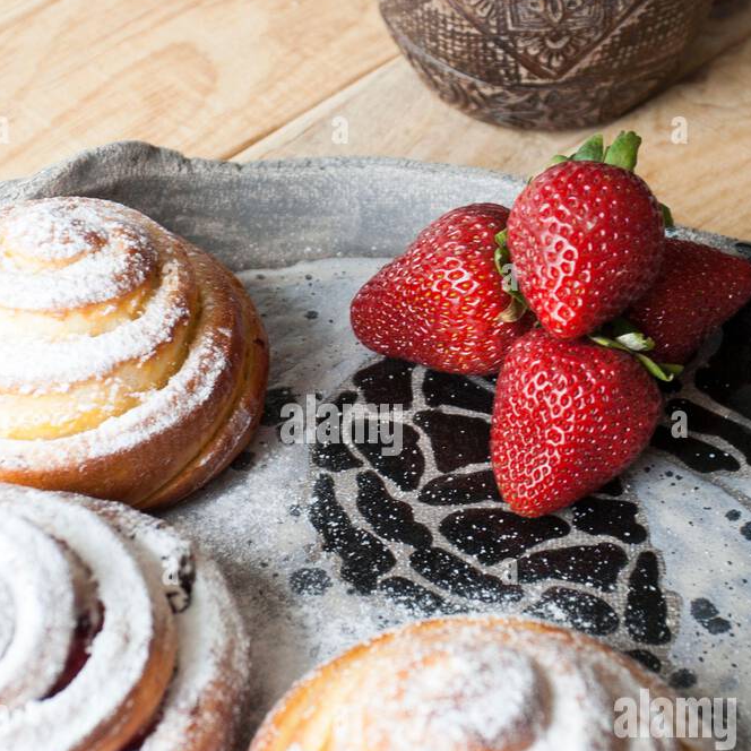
open gripper how much for the red strawberry at (x=586, y=236) in mm? 33
